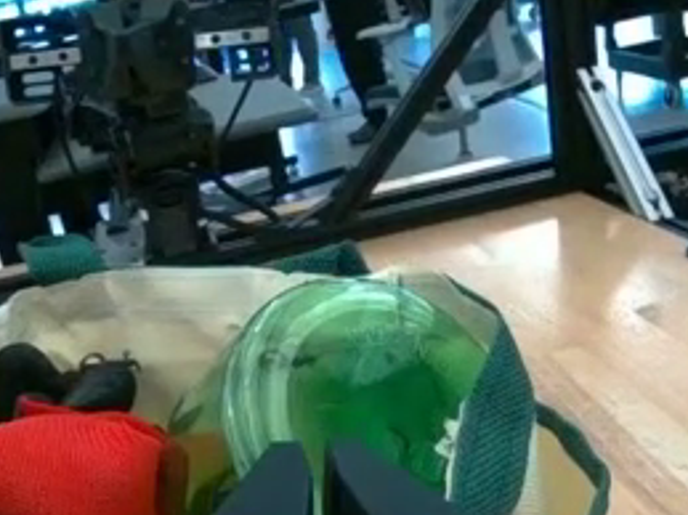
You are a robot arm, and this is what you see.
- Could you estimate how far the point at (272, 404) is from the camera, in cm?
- The point at (272, 404) sits about 17.7 cm away.
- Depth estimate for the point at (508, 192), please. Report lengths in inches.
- The depth is 31.6 in.
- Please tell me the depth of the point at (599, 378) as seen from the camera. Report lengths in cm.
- The point at (599, 378) sits about 47.3 cm away.
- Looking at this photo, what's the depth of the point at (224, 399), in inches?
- Estimated at 7.1 in.
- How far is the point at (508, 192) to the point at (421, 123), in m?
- 0.101 m
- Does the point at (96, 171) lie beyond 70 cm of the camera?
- Yes
